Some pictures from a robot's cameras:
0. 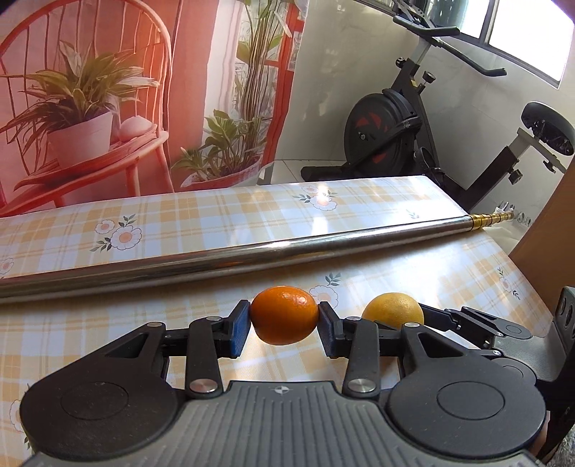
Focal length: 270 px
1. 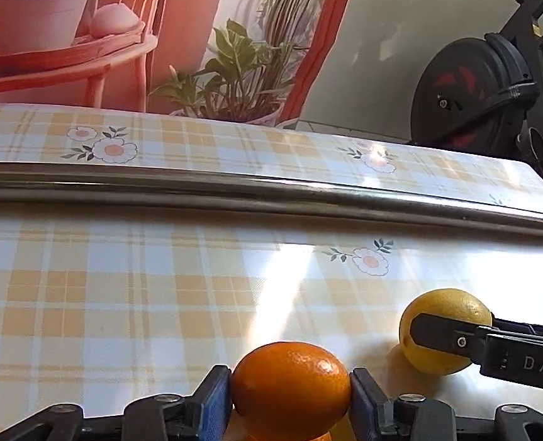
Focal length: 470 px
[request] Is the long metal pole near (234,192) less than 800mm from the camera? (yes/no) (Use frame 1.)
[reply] yes
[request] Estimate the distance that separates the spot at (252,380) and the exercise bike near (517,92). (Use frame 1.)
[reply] about 1208mm
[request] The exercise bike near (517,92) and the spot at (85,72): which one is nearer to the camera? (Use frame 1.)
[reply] the spot at (85,72)
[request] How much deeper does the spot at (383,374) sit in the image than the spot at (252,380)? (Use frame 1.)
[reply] about 152mm
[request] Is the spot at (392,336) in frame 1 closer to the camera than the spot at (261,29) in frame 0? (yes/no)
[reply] yes
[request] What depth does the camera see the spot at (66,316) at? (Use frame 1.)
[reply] about 249mm
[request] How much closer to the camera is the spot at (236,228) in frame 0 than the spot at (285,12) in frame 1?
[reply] 559mm
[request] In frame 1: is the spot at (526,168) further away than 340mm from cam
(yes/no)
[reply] yes
